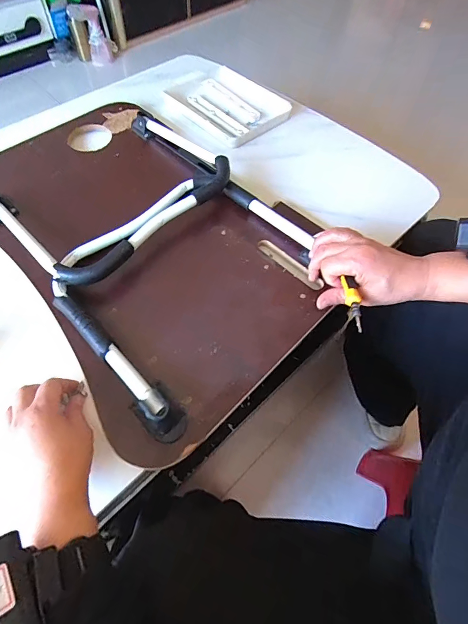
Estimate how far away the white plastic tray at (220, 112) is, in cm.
70.7
